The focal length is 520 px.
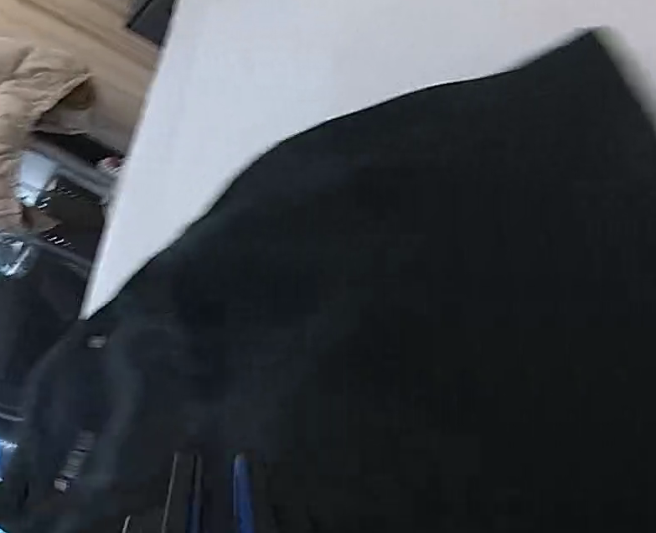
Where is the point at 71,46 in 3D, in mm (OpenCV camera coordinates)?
(-859, -822, 1550)

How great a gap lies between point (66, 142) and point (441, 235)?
1565mm

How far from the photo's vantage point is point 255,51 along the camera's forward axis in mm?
487

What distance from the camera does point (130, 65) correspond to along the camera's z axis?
1.71 meters

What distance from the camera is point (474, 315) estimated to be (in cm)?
18.0

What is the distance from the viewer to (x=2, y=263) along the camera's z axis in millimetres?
1406

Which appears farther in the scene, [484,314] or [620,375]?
[484,314]

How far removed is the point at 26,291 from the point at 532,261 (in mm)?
1632

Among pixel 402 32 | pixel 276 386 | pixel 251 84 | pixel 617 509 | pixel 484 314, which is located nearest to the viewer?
pixel 617 509

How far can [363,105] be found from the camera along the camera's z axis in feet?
1.04

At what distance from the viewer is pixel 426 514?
0.495 feet

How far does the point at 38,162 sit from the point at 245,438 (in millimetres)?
1621

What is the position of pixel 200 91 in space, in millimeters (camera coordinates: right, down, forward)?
(-134, -199, 541)

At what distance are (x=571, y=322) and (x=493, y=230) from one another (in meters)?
0.05

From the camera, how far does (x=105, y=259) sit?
1.730 feet

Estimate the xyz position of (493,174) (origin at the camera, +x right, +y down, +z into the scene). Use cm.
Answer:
(6.9, -3.8, 20.1)

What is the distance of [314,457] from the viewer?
0.628 feet

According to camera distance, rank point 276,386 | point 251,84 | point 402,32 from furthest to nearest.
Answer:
1. point 251,84
2. point 402,32
3. point 276,386

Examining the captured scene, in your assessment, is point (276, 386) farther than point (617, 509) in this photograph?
Yes

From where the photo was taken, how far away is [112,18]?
176.0cm

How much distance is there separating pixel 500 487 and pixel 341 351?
0.286 ft

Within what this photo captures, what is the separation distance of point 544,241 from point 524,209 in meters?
0.02

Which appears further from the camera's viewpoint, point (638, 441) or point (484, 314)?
point (484, 314)
